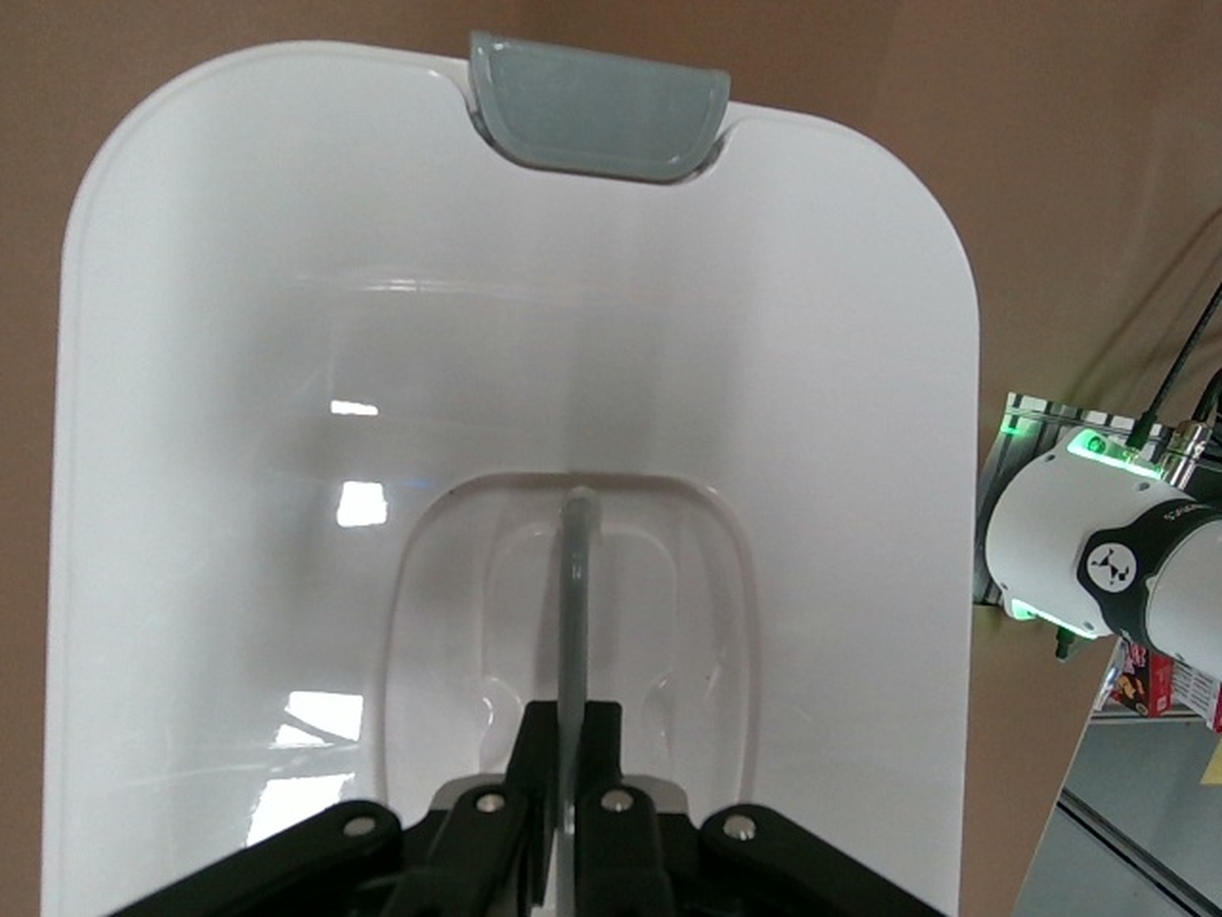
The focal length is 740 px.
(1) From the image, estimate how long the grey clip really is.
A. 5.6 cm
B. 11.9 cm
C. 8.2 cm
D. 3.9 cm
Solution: A
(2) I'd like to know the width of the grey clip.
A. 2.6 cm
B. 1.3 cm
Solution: A
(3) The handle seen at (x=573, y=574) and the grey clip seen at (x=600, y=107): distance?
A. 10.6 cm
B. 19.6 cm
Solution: A
